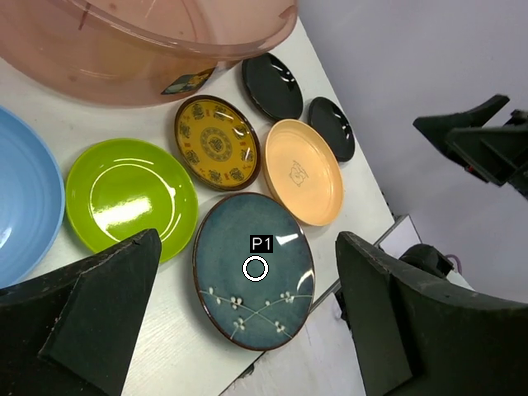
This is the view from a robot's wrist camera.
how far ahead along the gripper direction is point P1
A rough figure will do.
136 mm
